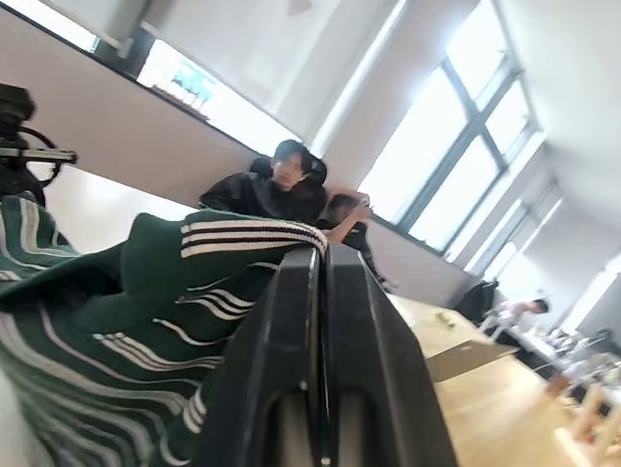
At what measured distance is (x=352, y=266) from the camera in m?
0.076

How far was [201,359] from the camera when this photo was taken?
0.109 m

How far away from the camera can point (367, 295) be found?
0.067 meters

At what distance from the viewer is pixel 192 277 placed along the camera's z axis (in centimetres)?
9.4

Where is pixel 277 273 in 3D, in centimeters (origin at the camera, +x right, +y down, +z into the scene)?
(-0.8, 1.0, 7.6)

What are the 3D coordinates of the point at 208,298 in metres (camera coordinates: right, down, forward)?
(-0.035, 0.022, 0.104)

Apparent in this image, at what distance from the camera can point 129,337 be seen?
0.121m

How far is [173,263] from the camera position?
94 millimetres

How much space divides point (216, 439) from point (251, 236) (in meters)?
0.055

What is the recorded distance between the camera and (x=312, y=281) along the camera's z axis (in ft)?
0.241

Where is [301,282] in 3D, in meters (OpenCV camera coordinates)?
(-0.002, 0.012, 0.072)

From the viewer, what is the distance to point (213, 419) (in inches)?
2.29

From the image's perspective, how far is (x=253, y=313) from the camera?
0.069 meters
